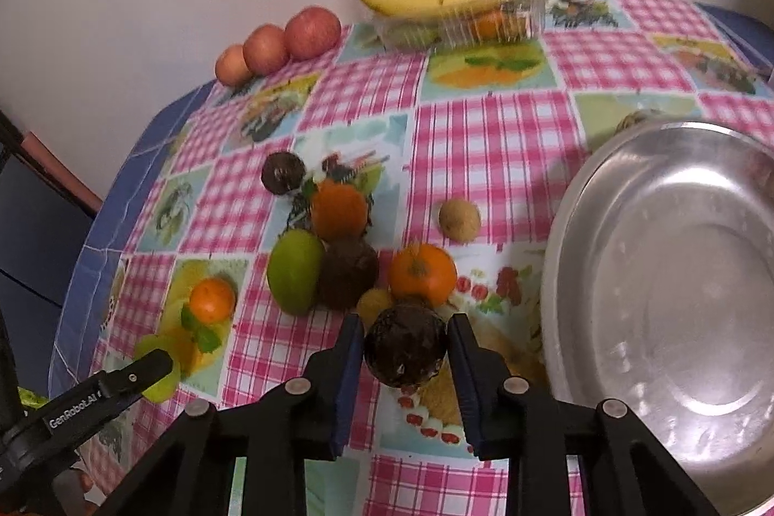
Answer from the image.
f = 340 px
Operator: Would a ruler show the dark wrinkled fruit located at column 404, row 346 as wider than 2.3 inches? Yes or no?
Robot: no
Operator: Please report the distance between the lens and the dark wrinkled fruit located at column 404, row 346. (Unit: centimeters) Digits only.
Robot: 10.9
